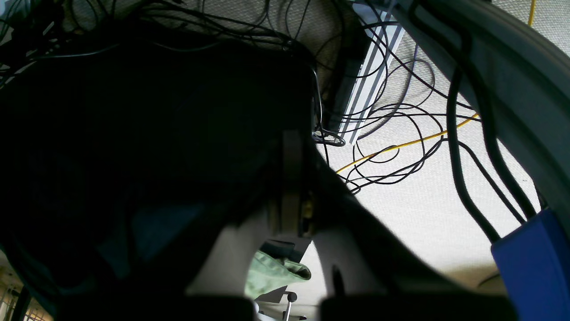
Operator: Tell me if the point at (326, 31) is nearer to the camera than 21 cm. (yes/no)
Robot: No.
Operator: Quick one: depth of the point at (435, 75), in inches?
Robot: Around 20.8 in.
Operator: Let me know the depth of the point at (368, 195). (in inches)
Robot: Around 30.2 in.
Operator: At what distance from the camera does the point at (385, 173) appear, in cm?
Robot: Around 71.0 cm.
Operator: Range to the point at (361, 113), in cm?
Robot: Around 58.5 cm.
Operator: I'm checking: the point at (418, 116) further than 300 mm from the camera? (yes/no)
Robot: Yes.
